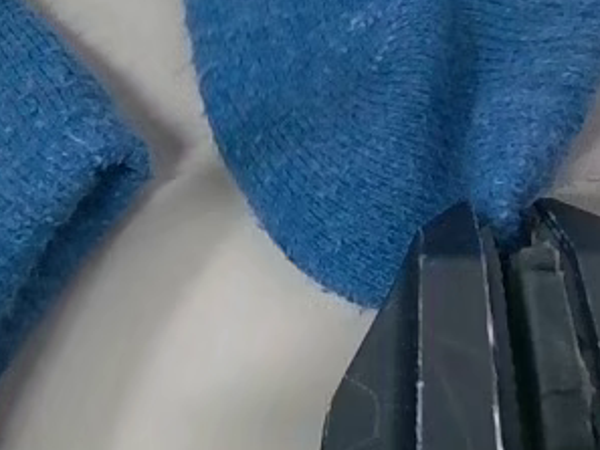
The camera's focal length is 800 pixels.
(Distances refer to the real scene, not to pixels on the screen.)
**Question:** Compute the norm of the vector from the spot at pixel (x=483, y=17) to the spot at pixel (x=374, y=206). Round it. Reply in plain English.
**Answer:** The straight-line distance between the spot at pixel (x=483, y=17) and the spot at pixel (x=374, y=206) is 0.03 m.

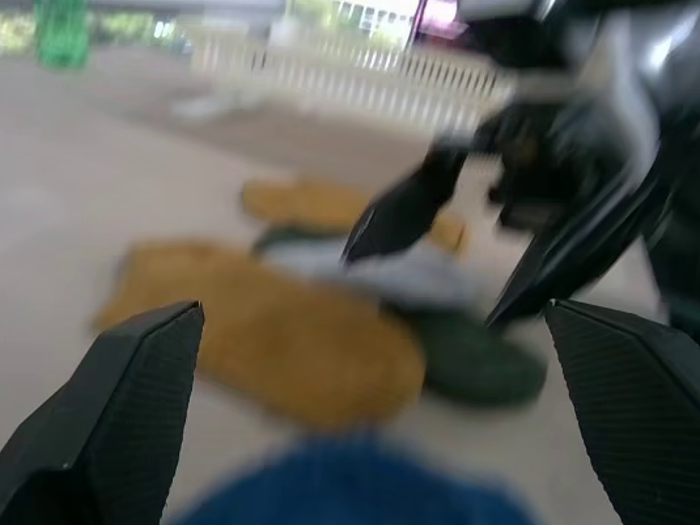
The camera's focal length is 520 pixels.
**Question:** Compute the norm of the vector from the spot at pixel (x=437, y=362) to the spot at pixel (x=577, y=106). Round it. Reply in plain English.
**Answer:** The straight-line distance between the spot at pixel (x=437, y=362) and the spot at pixel (x=577, y=106) is 0.13 m.

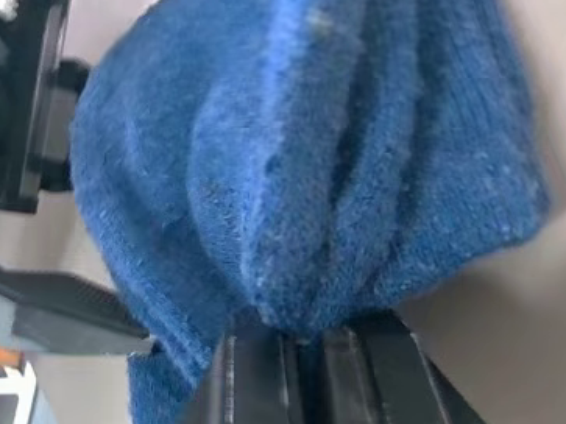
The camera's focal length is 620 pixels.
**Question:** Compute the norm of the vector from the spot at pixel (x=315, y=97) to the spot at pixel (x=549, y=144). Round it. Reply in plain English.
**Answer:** The straight-line distance between the spot at pixel (x=315, y=97) and the spot at pixel (x=549, y=144) is 0.03 m.

